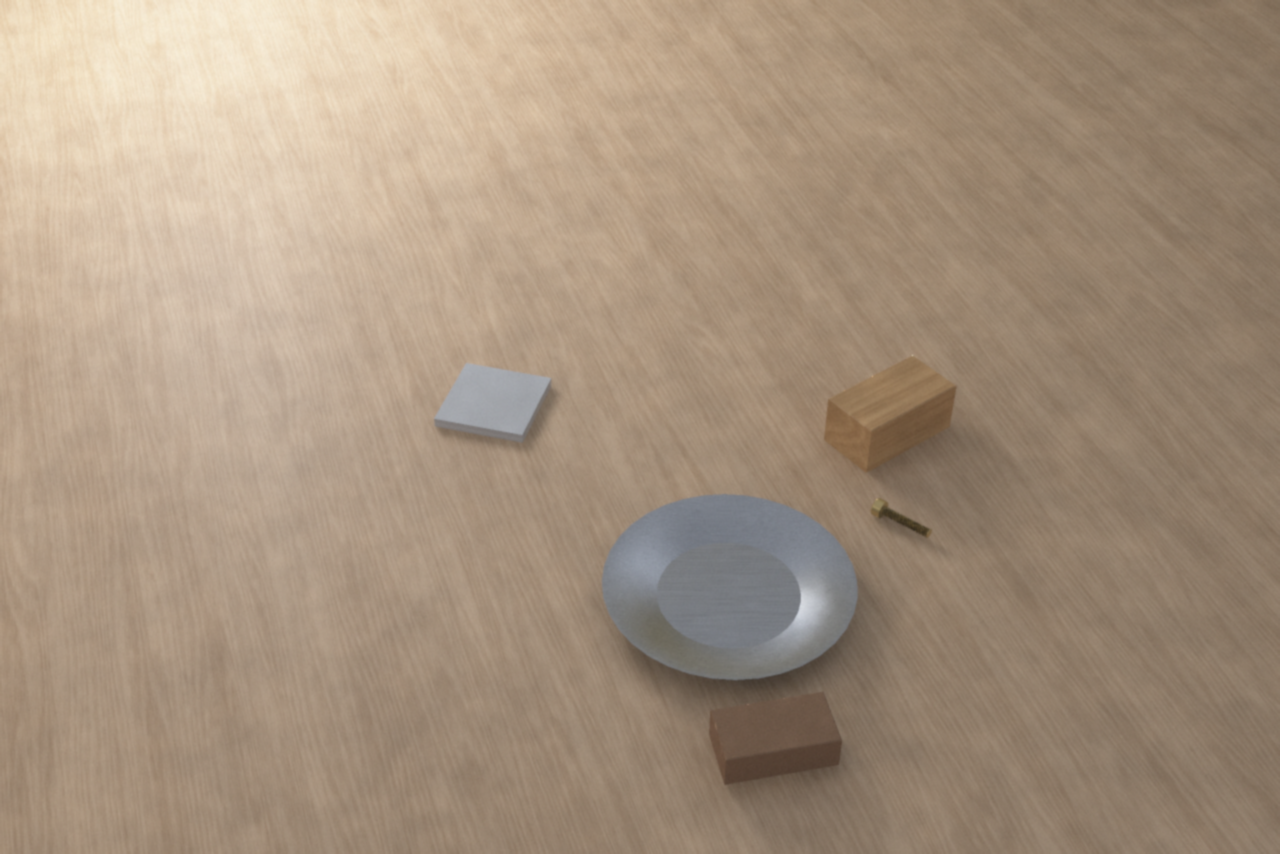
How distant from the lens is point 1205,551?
1.27 metres

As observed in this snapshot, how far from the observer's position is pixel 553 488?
1.33 metres

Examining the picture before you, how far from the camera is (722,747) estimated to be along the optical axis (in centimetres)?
108.7

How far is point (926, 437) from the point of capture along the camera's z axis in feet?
4.50

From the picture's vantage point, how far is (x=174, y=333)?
1487mm

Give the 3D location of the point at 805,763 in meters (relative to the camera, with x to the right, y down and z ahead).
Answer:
(0.115, 0.233, 1.101)

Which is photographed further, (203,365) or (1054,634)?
(203,365)

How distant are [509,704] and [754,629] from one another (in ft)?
0.64

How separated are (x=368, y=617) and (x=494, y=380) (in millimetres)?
288

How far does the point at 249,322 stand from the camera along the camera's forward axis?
1.50 meters

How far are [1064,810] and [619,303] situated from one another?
65.9 centimetres

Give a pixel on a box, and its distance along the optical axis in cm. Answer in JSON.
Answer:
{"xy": [774, 738], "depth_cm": 109.3}

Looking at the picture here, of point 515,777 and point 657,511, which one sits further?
point 657,511

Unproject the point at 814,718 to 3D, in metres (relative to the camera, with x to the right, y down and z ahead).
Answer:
(0.121, 0.203, 1.106)

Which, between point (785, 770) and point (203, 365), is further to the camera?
point (203, 365)

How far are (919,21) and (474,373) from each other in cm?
86.6

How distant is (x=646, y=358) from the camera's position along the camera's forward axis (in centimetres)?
145.9

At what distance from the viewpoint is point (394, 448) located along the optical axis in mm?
1364

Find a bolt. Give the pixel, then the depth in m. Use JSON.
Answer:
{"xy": [895, 516], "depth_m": 1.286}
